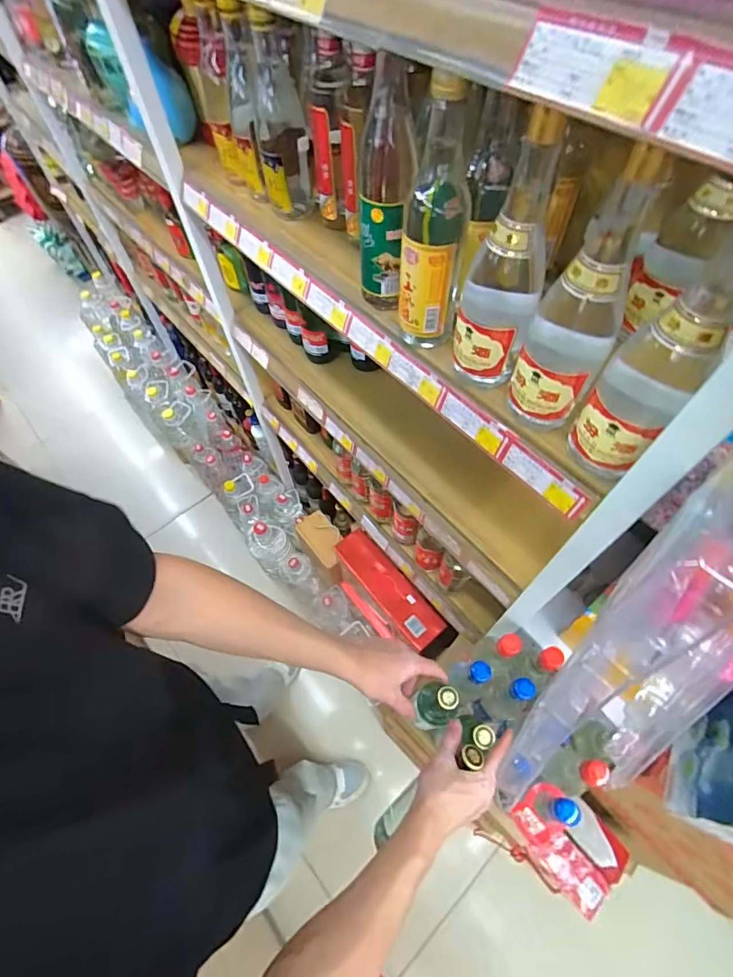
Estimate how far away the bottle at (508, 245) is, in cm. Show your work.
Edge pixels: (565, 118), (464, 378)
True size ~ 25.9 cm
Apparent size = sqrt((565 - 464)**2 + (378 - 118)**2) = 279 px
Focal length ~ 440 px
Depth = focal length * true size / apparent size = 440 * 25.9 / 279 = 40.8 cm
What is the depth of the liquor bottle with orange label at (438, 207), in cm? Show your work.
Edge pixels: (463, 78), (412, 345)
True size ~ 27.4 cm
Apparent size = sqrt((463 - 412)**2 + (345 - 78)**2) = 272 px
Depth = focal length * true size / apparent size = 440 * 27.4 / 272 = 44.3 cm
